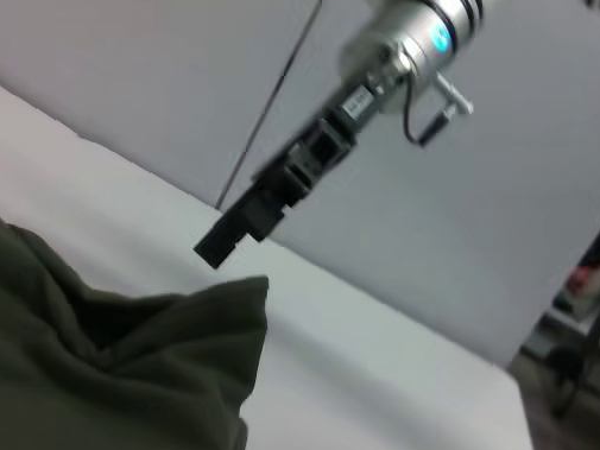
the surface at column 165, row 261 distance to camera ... 64.6 cm
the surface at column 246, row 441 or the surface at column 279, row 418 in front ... the surface at column 246, row 441
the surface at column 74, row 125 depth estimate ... 88.2 cm
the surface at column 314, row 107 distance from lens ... 82.6 cm
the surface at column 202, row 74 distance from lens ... 84.3 cm
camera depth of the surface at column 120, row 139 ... 87.6 cm
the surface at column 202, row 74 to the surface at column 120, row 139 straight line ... 13.0 cm
